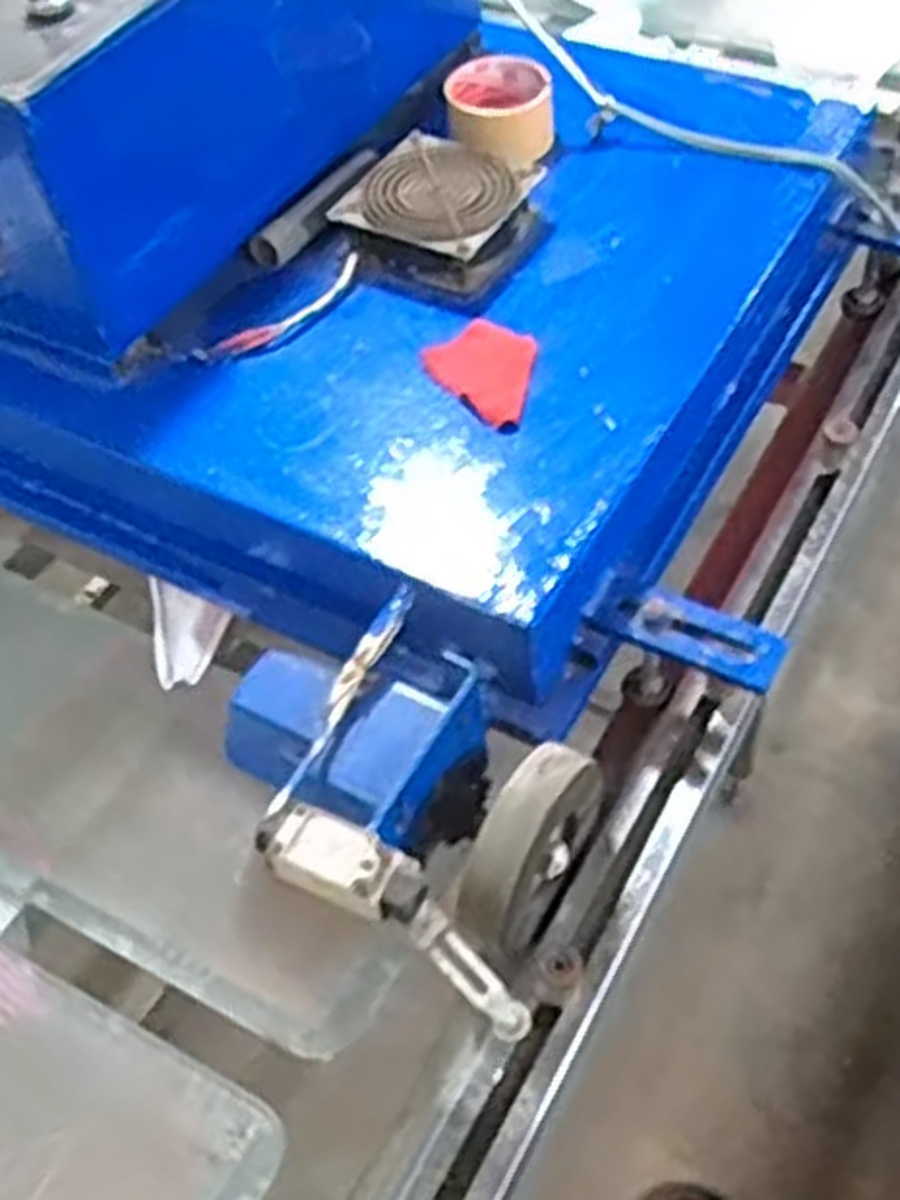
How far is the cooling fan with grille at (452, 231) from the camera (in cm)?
90.1
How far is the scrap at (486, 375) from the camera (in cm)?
81.4
